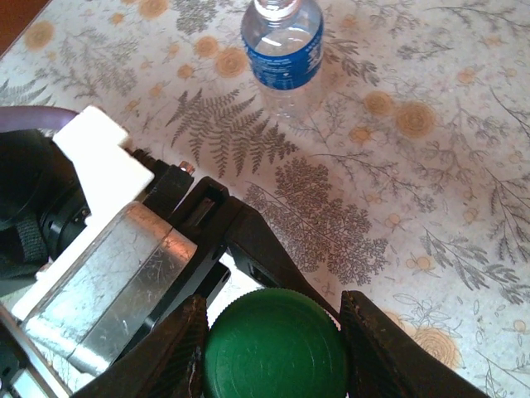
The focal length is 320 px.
1. Gripper-to-blue label alignment offset, please.
A) 1.1 cm right and 4.9 cm up B) 1.1 cm right and 4.9 cm down
A) 1.1 cm right and 4.9 cm up
2. The blue label: still ahead of the fingertips after they advance 50 cm in the direction they face?
A) No B) Yes
A) No
3. Calculate the end-effector-frame translation, excluding approach, that aligns the gripper with the white bottle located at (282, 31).
A) 0.9 cm right and 7.7 cm up B) 0.9 cm right and 7.7 cm down
A) 0.9 cm right and 7.7 cm up
4. Distance from the end of the fingers to the green cap, please.
1.8 cm
